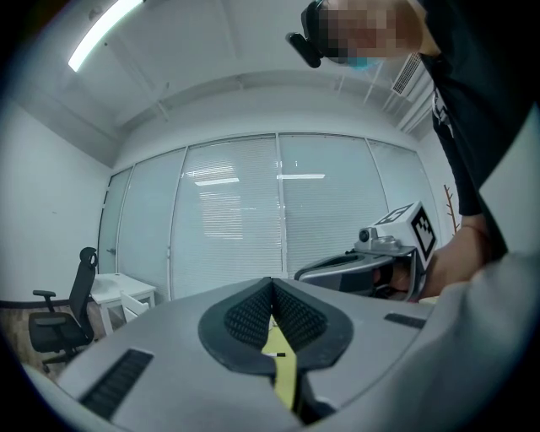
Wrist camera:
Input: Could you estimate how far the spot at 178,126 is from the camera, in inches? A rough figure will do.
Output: 58 in
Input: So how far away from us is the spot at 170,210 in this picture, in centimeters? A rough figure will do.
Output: 116 cm
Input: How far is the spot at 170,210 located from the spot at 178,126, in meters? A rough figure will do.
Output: 1.39 m
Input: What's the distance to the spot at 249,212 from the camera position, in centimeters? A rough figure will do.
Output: 113 cm
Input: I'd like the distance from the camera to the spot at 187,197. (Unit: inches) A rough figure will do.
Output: 47 in
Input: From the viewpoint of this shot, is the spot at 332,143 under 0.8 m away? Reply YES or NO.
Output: NO
